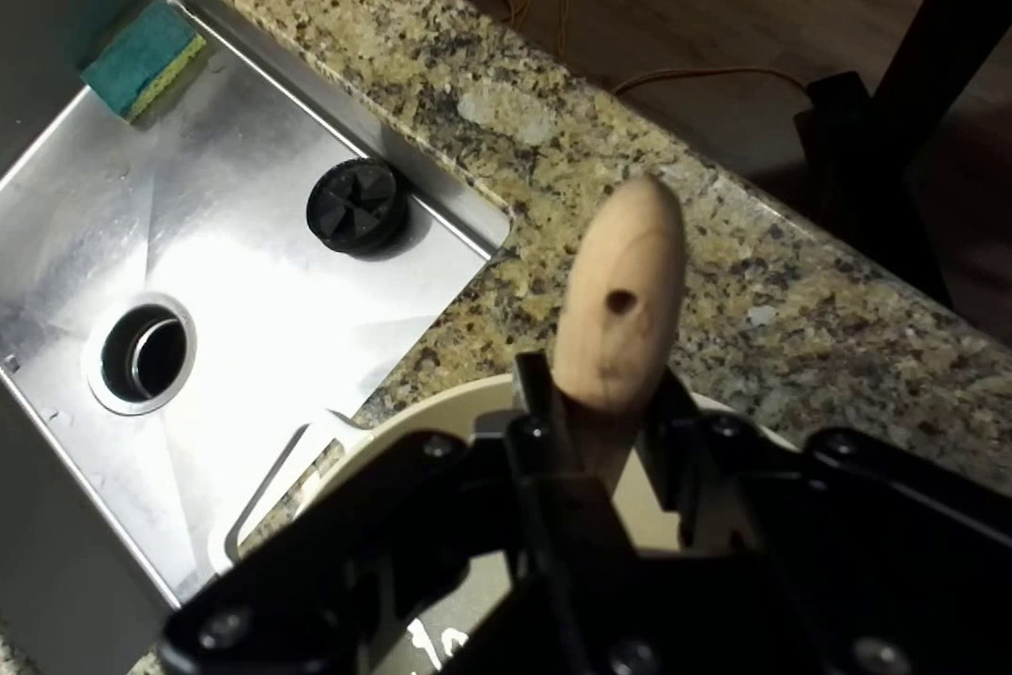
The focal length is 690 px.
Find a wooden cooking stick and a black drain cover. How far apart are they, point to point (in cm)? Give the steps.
Wooden cooking stick: pixel (614, 339), depth ≈ 13.9 cm
Black drain cover: pixel (356, 211), depth ≈ 56.5 cm
Offset in the image plane ≈ 16.1 cm
Depth offset = 56.5 - 13.9 = 42.6 cm
Straight-line distance = sqrt(offset in the image plane^2 + depth offset^2) = sqrt(16.1^2 + 42.6^2) = 45.5 cm
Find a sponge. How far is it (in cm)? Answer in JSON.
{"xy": [155, 43], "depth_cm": 66.4}
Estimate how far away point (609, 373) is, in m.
0.143
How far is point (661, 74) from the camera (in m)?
1.279
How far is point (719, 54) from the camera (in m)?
1.261
